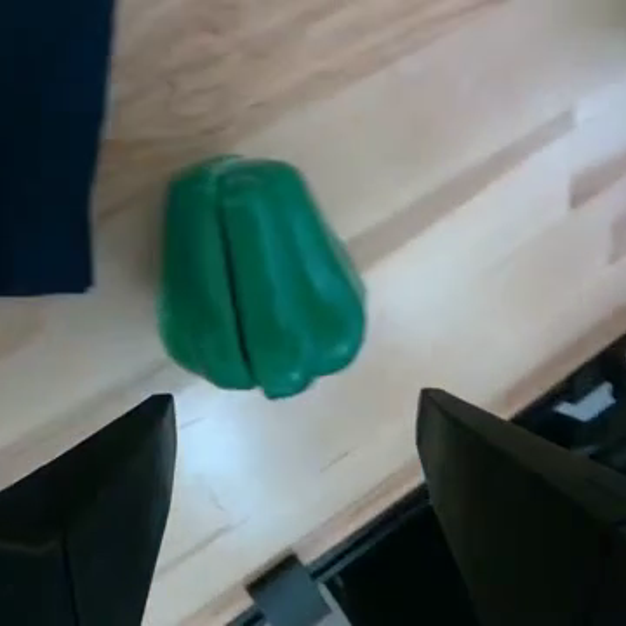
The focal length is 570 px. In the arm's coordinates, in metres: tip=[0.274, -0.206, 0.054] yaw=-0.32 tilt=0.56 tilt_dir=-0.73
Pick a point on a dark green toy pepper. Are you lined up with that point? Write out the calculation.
Dark green toy pepper: pixel (258, 299)
Where the gripper would land: (260, 382)
Gap right in the picture ≈ 0.003 m
Gap up in the picture ≈ 0.016 m
Picture right, in the arm's axes = (cos(yaw), sin(yaw)) = (cos(-0.32), sin(-0.32)) = (0.949, -0.315)
Picture up, in the arm's axes = (-sin(yaw), cos(yaw)) = (0.315, 0.949)
Move = gap right · picture right + gap up · picture up = 0.003 · (0.949, -0.315) + 0.016 · (0.315, 0.949) = (0.008, 0.014) m
Target = tip + move = (0.274, -0.206) + (0.008, 0.014) = (0.282, -0.192) m
Length of the move = √(0.008² + 0.014²) = 0.016 m
Lined up (within 0.02 m)? 0.016 < 0.02, so yes
